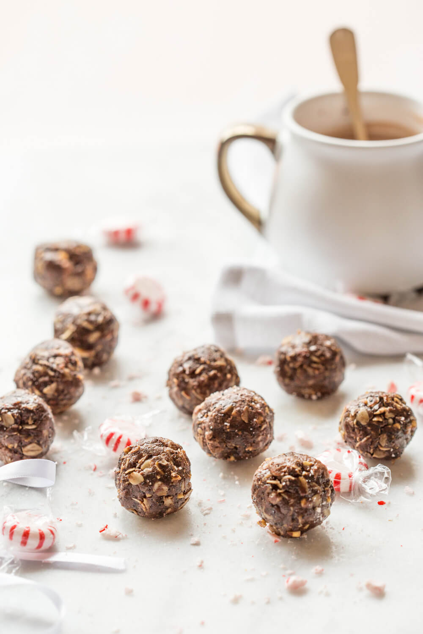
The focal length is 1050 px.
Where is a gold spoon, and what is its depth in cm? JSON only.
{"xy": [348, 75], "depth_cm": 50.9}
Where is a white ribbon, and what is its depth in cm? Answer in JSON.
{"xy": [75, 559], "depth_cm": 39.4}
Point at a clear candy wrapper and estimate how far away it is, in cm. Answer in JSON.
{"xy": [115, 433], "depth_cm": 43.7}
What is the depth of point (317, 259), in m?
0.52
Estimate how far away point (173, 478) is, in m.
0.40
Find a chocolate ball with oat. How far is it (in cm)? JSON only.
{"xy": [153, 477], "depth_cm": 40.1}
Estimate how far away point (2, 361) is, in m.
0.51
